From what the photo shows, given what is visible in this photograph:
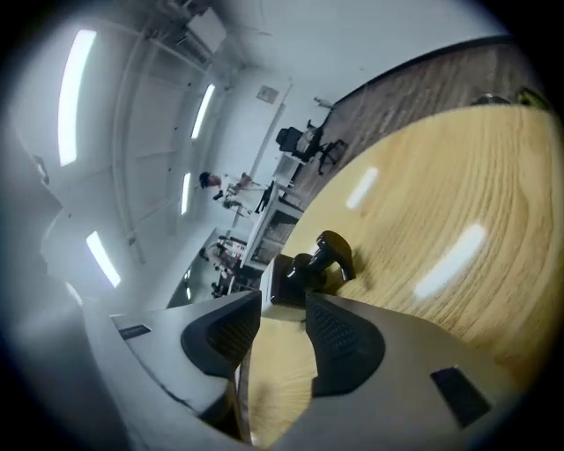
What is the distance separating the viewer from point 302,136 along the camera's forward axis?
2.13 metres

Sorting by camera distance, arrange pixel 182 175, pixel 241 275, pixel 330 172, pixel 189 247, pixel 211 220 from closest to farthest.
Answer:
pixel 330 172
pixel 241 275
pixel 182 175
pixel 189 247
pixel 211 220

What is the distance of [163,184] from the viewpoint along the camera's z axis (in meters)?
3.00

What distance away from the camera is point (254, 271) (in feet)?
8.54

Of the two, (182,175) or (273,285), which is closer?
(273,285)

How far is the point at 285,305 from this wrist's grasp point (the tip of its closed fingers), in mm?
54

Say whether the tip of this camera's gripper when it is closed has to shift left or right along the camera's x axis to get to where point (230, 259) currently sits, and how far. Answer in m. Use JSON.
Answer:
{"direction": "left", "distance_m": 0.966}

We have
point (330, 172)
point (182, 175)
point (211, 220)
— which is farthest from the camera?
point (211, 220)

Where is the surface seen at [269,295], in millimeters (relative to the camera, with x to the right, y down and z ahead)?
(-14, 83, 145)

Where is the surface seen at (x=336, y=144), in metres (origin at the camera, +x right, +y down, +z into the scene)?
(0.944, -1.363, 1.988)

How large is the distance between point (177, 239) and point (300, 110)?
5999 mm

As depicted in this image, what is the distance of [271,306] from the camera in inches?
5.58

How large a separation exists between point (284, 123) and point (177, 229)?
5.35 meters

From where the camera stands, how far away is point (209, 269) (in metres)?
5.69

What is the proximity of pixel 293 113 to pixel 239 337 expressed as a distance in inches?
195.07

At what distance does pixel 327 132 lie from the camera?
117.66 inches

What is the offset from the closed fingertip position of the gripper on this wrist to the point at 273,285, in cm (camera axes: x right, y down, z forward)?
(-0.2, 2.0, 4.5)

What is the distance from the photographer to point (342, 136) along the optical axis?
6.676 ft

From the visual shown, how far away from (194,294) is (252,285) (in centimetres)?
477.4

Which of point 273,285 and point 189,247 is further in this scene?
point 189,247

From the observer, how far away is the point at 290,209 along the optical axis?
1078mm

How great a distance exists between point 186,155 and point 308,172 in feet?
11.36

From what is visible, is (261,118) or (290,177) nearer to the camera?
(261,118)

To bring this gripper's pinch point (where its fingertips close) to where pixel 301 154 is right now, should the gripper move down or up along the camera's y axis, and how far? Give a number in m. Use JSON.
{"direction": "up", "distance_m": 1.290}

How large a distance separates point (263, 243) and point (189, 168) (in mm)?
3974

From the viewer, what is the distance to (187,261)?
3794 millimetres

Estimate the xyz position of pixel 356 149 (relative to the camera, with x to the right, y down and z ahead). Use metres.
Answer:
(1.008, -1.006, 1.506)
